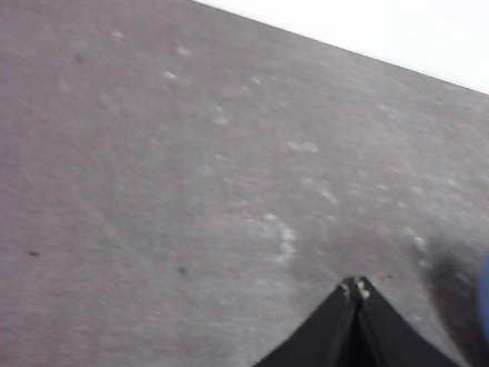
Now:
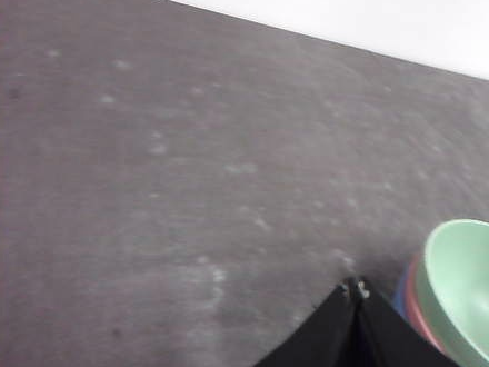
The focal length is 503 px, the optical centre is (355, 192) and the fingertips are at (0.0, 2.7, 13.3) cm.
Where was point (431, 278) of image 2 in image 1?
out of view
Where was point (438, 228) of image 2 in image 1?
out of view
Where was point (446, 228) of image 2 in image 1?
out of view
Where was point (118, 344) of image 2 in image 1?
[184, 281]
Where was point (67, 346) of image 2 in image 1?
[129, 275]
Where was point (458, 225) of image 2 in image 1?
out of view
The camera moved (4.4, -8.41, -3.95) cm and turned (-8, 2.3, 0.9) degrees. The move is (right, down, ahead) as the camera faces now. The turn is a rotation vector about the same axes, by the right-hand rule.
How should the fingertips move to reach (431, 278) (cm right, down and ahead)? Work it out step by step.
Same point in image 1: out of view, so can't triangulate
Depth by eye ~ 32.4 cm
Right of the camera = (x - centre x) * depth / focal length = (431 - 355) * 32.4 / 503 = 4.9 cm
Down from the camera = (y - centre y) * depth / focal length = (278 - 192) * 32.4 / 503 = 5.5 cm
Offset = (right, down, depth) - fingertips = (4.9, 5.5, 32.4) - (0.0, 2.7, 13.3) = (4.9, 2.8, 19.1) cm
Between the fingers? no
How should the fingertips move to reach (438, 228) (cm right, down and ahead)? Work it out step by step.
Same point in image 1: out of view, so can't triangulate
Depth by eye ~ 36.7 cm
Right of the camera = (x - centre x) * depth / focal length = (438 - 355) * 36.7 / 503 = 6.1 cm
Down from the camera = (y - centre y) * depth / focal length = (228 - 192) * 36.7 / 503 = 2.6 cm
Offset = (right, down, depth) - fingertips = (6.1, 2.6, 36.7) - (0.0, 2.7, 13.3) = (6.1, -0.1, 23.4) cm
Between the fingers? no
